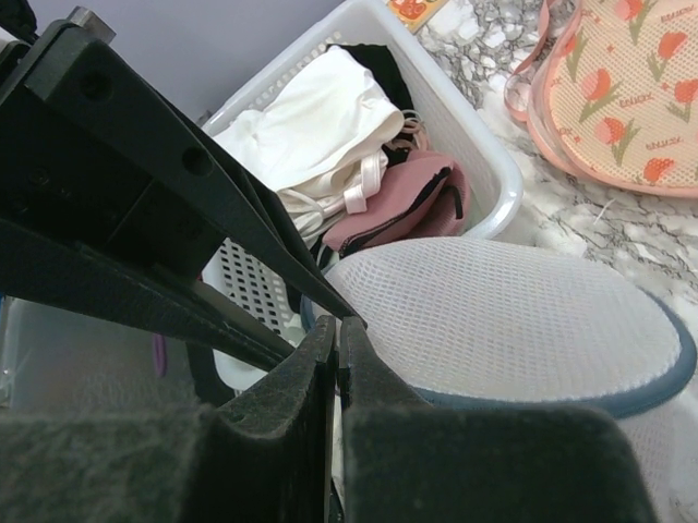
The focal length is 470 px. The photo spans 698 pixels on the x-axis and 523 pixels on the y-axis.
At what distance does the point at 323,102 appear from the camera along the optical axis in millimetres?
460

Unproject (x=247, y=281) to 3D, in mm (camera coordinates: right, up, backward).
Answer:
(-96, -19, -450)

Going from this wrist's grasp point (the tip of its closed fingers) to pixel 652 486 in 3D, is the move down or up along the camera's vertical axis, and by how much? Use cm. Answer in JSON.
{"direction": "down", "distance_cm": 11.1}

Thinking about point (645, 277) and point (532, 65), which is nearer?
point (645, 277)

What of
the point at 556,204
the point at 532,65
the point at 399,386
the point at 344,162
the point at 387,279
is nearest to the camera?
the point at 399,386

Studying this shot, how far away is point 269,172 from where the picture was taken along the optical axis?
17.71 inches

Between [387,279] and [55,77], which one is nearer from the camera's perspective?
[55,77]

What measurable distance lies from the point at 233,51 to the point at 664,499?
2.479ft

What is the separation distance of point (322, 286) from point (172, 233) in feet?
0.20

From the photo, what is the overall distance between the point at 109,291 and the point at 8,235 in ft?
0.10

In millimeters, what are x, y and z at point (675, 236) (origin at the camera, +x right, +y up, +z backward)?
(227, 17, -321)

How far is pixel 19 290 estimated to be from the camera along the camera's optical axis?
0.438 feet

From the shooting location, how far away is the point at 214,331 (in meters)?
0.16

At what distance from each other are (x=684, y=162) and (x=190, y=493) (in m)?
0.37

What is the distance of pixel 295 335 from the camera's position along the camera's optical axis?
16.68 inches

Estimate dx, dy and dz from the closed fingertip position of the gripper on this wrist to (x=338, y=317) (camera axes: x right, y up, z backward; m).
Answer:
(0.000, -0.001, -0.020)

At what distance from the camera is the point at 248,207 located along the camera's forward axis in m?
0.15

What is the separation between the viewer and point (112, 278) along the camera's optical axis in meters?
0.14

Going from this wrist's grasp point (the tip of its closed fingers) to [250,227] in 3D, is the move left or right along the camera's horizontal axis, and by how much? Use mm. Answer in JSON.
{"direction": "left", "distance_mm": 29}

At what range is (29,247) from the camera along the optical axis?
0.13 m

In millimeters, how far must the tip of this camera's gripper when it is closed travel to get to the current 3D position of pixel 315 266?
33

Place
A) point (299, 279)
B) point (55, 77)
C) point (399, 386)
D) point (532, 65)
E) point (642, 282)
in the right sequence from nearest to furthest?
point (399, 386) → point (55, 77) → point (299, 279) → point (642, 282) → point (532, 65)

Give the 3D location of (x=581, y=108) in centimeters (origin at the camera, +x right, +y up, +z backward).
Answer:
(18.6, 12.3, -37.2)

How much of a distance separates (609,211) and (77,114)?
35.4cm

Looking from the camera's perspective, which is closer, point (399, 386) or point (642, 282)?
point (399, 386)

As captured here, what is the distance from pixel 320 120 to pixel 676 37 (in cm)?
29.9

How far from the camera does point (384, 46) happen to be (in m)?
0.47
